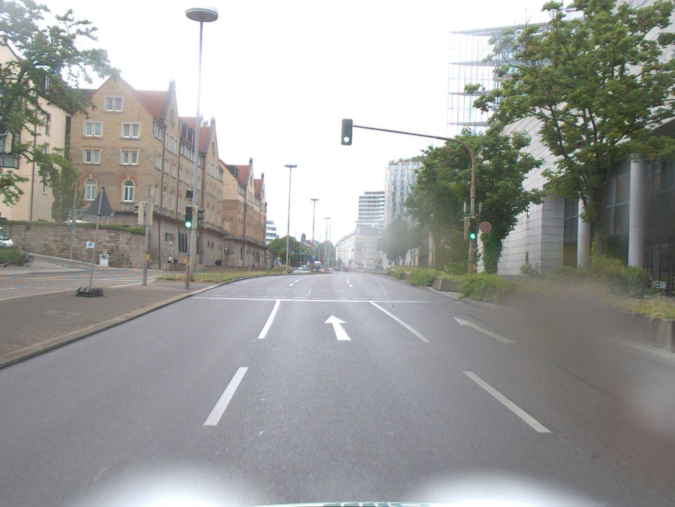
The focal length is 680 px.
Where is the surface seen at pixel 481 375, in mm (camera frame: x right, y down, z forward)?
(1809, 1464, 8571)

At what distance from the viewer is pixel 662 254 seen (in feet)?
115

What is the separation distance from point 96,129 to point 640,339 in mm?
75174

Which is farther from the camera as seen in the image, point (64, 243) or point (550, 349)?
point (64, 243)

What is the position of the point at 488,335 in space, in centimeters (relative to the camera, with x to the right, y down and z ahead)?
(285, 147, 1283)

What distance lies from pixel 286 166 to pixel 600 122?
59895mm

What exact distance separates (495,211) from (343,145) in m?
10.7

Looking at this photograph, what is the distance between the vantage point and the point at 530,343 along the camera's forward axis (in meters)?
11.8

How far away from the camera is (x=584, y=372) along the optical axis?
29.2 ft

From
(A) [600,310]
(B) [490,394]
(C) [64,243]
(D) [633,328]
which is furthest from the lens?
(C) [64,243]

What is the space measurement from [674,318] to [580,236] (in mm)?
34943

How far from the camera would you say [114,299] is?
18.4 m

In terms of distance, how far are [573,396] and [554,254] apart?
38.5 metres

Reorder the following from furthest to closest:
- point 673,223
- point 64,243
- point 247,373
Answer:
point 64,243 > point 673,223 > point 247,373

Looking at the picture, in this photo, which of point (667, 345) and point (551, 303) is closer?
point (667, 345)

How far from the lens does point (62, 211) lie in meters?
68.3

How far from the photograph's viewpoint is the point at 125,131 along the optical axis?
77.3 metres

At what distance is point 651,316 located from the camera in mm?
11188

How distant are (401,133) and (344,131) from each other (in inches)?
91.2

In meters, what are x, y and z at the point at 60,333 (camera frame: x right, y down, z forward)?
(-4.66, 1.29, 11.53)

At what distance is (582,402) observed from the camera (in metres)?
7.22

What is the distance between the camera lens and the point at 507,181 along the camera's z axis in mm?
33044

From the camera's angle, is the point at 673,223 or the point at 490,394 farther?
the point at 673,223
